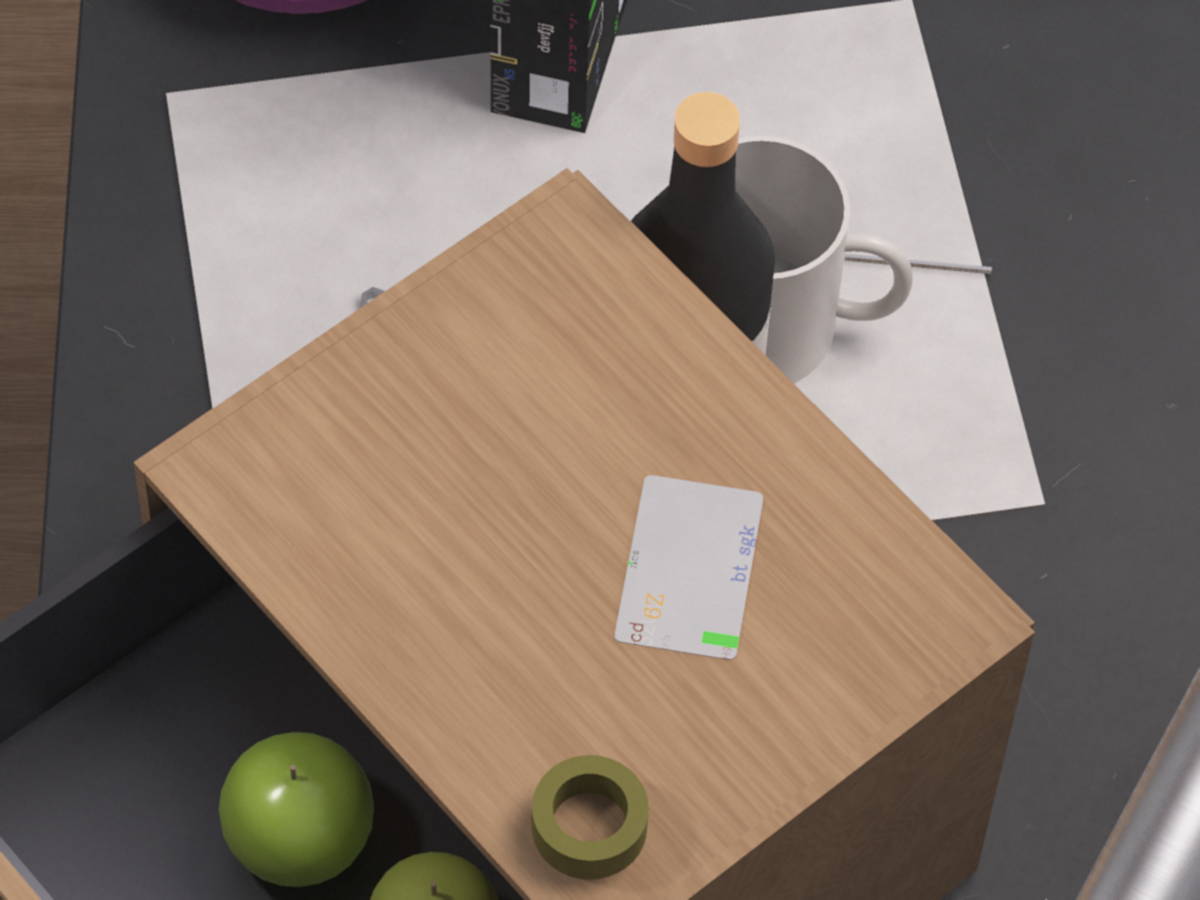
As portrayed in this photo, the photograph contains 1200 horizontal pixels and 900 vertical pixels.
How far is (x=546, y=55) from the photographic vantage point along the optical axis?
7.191 ft

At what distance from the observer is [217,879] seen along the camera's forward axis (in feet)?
6.134

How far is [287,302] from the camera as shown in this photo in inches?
86.00

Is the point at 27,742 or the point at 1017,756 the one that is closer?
the point at 27,742

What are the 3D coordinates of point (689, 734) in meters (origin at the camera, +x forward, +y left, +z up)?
(1.783, -0.039, -0.123)

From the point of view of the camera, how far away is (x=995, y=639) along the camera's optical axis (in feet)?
5.940

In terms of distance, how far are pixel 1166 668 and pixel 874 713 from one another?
341mm

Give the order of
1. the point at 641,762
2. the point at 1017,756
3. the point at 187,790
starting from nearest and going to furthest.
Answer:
the point at 641,762, the point at 187,790, the point at 1017,756

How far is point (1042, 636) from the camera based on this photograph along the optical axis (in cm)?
209.5

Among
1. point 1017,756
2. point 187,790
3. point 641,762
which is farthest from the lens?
point 1017,756

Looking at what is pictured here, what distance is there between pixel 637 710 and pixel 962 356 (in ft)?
1.498

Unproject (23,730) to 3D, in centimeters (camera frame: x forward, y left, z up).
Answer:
(190.6, 26.7, -13.0)

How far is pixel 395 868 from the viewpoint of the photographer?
1.825m

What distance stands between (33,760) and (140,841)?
0.066 meters

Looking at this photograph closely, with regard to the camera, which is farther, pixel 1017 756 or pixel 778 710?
pixel 1017 756

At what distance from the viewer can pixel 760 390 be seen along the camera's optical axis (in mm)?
1874

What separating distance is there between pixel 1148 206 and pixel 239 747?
629 mm

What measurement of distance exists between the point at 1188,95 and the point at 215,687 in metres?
0.687

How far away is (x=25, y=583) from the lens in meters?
2.786

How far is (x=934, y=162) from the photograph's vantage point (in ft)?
7.351

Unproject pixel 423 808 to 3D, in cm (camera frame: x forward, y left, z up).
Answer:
(189.0, 8.1, -16.5)

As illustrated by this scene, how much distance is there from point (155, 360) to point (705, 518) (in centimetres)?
44.0
